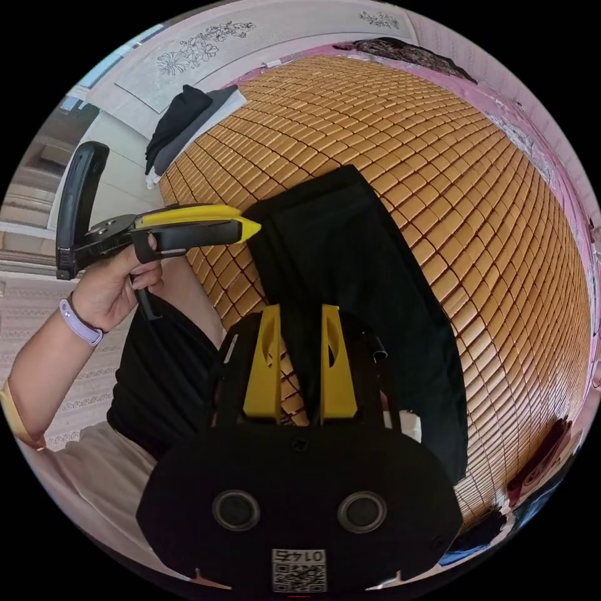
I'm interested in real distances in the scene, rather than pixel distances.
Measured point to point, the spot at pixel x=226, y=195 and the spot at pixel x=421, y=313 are 9.0 inches apart.
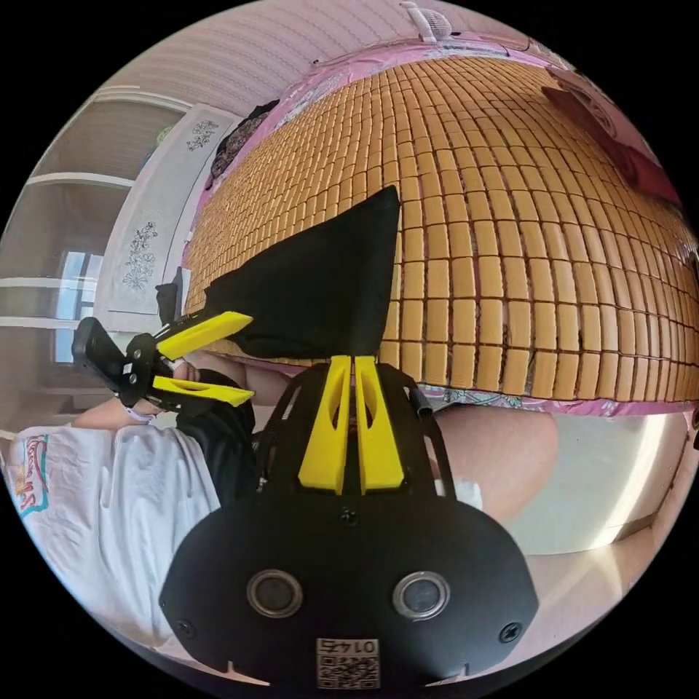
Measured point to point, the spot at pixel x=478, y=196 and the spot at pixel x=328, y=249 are 7.3 inches apart.
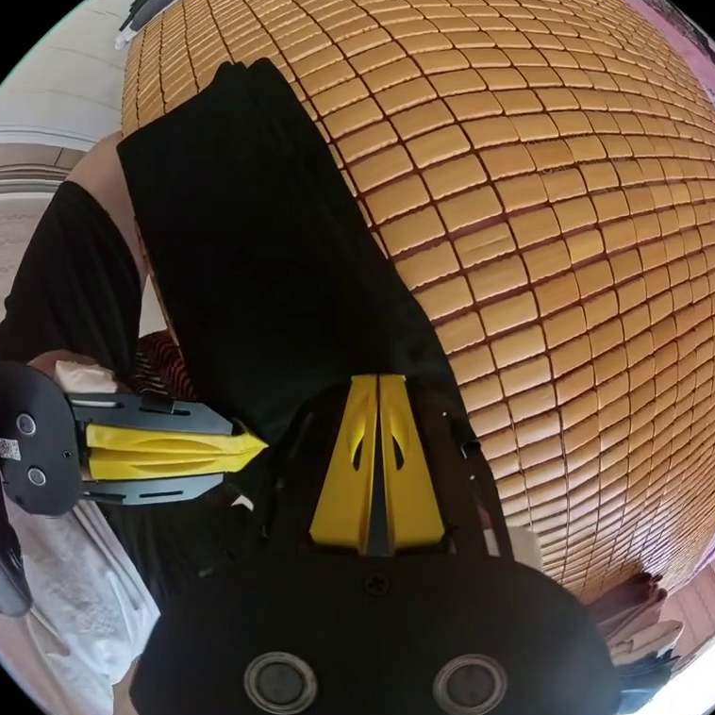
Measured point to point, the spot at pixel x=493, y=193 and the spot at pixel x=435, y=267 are 2.5 inches apart.
